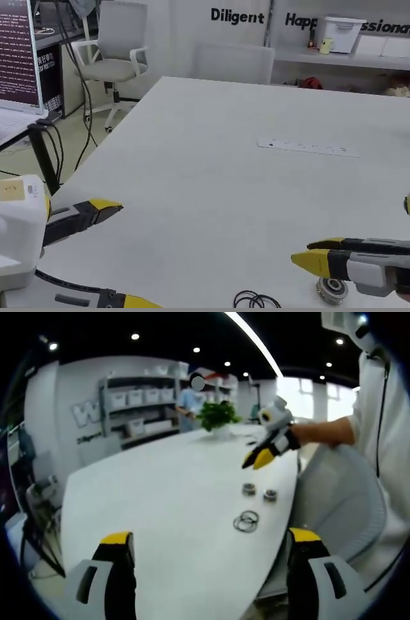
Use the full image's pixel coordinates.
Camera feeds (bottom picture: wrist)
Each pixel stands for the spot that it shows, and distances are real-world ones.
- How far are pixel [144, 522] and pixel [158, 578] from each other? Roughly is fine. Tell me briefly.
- The Euclidean distance from pixel [144, 522] to pixel [158, 578] measures 158 mm.
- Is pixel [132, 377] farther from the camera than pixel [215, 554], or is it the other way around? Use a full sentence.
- Of pixel [132, 377] and pixel [215, 554], the one with the larger depth is pixel [132, 377].
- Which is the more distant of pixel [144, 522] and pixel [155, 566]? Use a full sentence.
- Between pixel [155, 566] and pixel [144, 522], the one that lies farther from the camera is pixel [144, 522].
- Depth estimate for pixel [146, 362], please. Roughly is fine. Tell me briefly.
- The range from the camera to pixel [146, 362] is 2116 mm.
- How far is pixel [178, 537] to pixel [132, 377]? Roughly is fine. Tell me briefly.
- The distance from pixel [178, 537] to pixel [132, 377] is 2491 mm.
